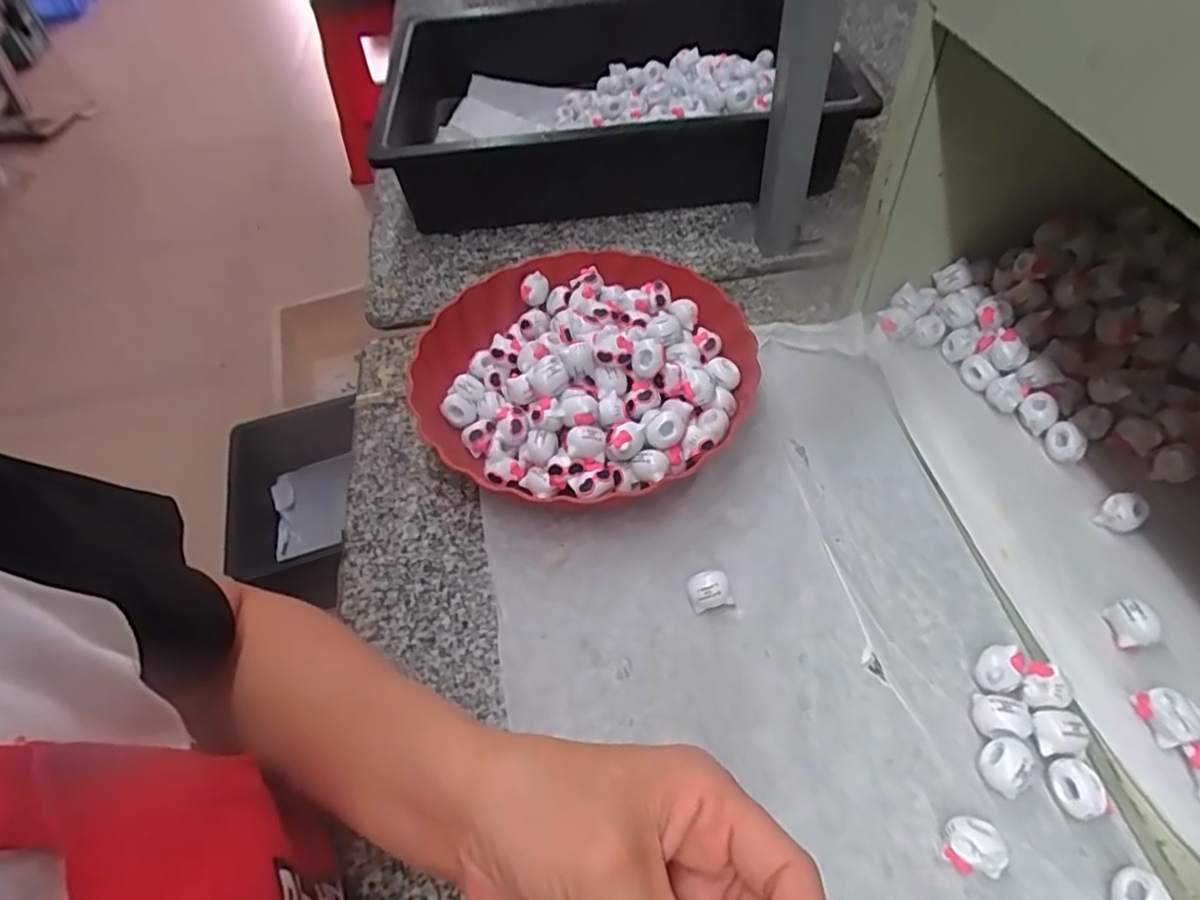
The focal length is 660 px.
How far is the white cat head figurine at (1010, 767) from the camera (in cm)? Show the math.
Edges: (980, 750), (1029, 784)
Real span ~ 2.9 cm
Apparent span = sqrt((1029 - 980)**2 + (784 - 750)**2) = 60 px
Depth = focal length * real span / apparent span = 660 * 2.9 / 60 = 31.9 cm
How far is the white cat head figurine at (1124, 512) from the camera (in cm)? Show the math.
Edges: (1093, 517), (1148, 517)
Real span ~ 3.2 cm
Apparent span = 1148 - 1093 = 55 px
Depth = focal length * real span / apparent span = 660 * 3.2 / 55 = 38.4 cm
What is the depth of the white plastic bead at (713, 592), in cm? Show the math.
Edges: (687, 596), (730, 585)
Real span ~ 2.6 cm
Apparent span = sqrt((730 - 687)**2 + (596 - 585)**2) = 44 px
Depth = focal length * real span / apparent span = 660 * 2.6 / 44 = 39.0 cm
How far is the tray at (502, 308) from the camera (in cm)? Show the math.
Edges: (406, 377), (760, 377)
Real span ~ 26.2 cm
Apparent span = 760 - 406 = 354 px
Depth = focal length * real span / apparent span = 660 * 26.2 / 354 = 48.8 cm
